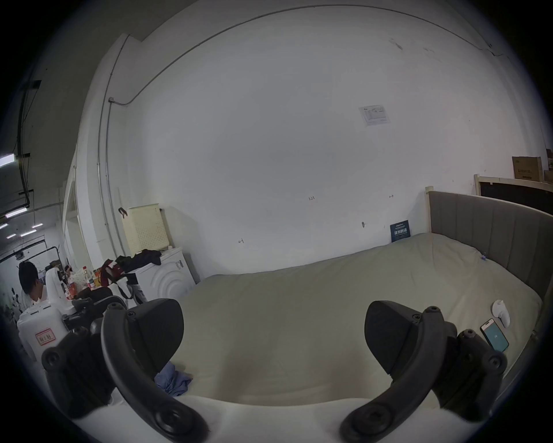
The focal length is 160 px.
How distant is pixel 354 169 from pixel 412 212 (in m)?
0.60

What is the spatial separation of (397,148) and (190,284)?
213.1 cm

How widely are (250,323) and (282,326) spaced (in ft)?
0.53

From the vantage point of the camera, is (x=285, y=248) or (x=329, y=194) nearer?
(x=329, y=194)

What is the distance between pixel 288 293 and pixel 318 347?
421mm

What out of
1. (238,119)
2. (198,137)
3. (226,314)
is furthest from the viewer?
(198,137)

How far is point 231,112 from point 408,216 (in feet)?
5.49

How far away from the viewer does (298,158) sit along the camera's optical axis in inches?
44.33

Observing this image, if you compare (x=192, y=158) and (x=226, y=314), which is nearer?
(x=226, y=314)

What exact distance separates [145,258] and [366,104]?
2.10m

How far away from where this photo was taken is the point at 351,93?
3.046ft

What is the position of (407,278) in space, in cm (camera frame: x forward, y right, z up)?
(60.3, 64.4, -27.7)

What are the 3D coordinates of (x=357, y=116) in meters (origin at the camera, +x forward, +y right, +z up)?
(0.965, 0.609, 0.793)

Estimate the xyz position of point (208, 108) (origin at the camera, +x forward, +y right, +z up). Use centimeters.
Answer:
(117.2, -62.3, 103.1)

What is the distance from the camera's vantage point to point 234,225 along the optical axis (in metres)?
1.33

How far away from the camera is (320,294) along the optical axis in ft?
2.53

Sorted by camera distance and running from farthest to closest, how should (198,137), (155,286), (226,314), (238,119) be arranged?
1. (198,137)
2. (238,119)
3. (155,286)
4. (226,314)

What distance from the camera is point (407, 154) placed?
93.5 centimetres

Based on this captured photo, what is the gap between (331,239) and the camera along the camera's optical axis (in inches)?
46.75

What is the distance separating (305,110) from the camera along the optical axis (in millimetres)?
1037

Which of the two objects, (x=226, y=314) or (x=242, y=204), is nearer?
(x=226, y=314)

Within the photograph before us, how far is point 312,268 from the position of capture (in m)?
1.09

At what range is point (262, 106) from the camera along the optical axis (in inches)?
42.90
